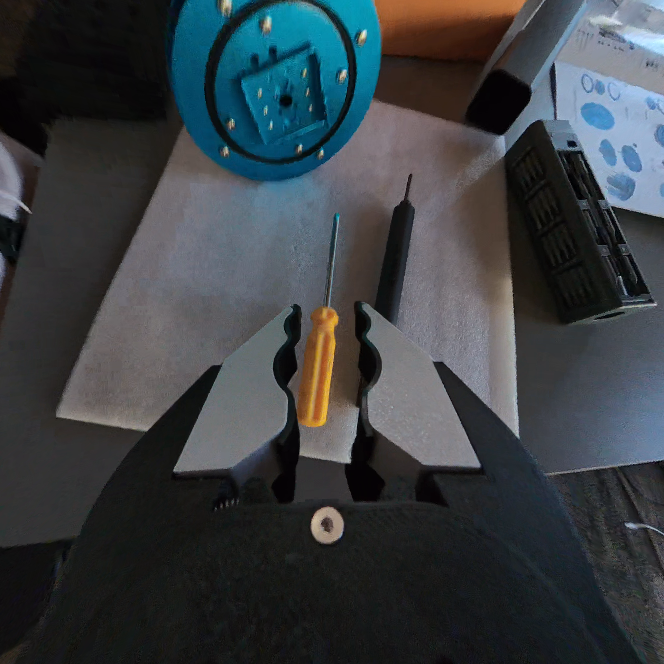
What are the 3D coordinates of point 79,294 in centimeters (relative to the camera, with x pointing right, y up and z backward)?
(-16.1, 2.4, -17.7)

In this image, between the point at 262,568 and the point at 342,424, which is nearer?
the point at 262,568

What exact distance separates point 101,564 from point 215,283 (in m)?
0.16

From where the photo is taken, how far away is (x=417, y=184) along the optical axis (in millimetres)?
241

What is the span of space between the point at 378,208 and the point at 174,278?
0.16 meters

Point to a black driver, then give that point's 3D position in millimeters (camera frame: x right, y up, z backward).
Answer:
[393, 258], at (44, 52, -198)

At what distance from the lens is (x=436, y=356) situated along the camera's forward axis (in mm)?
196

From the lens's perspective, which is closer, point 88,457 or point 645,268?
point 88,457

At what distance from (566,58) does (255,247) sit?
44.4 centimetres

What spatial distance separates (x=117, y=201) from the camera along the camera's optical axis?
7.84 inches

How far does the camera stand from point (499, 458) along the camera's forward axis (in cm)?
6.5

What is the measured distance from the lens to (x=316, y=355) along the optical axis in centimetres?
15.8

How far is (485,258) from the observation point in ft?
0.74

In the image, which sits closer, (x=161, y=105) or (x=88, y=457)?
(x=88, y=457)

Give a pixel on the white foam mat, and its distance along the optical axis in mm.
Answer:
[201, 287], 187 mm

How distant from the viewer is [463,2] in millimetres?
255

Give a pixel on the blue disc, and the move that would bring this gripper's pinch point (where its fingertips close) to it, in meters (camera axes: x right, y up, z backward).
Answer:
(275,86), offset (-0.030, 0.121, 0.001)

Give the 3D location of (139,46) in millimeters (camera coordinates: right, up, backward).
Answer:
(-150, 223, -217)

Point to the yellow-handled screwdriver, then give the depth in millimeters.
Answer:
(318, 370), 156 millimeters

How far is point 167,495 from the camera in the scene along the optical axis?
5.8 cm

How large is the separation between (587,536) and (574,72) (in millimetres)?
1171
